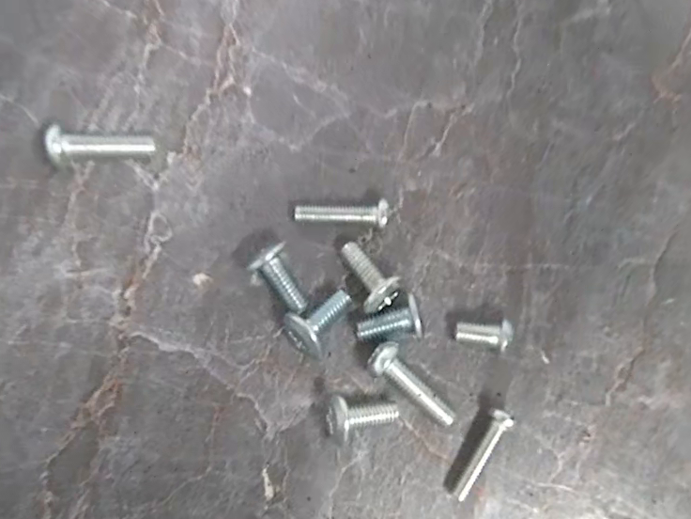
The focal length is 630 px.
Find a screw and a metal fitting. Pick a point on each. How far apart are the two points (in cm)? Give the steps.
Screw: at (387, 366), depth ~ 14.5 cm
Metal fitting: at (312, 213), depth ~ 15.1 cm
Offset across the image ~ 3.8 cm
Depth offset = 15.1 - 14.5 = 0.6 cm
Total distance = sqrt(offset across the image**2 + depth offset**2) = sqrt(3.8**2 + 0.6**2) = 3.8 cm
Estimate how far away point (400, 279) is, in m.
0.15
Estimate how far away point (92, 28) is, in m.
0.15
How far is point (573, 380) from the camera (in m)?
0.16
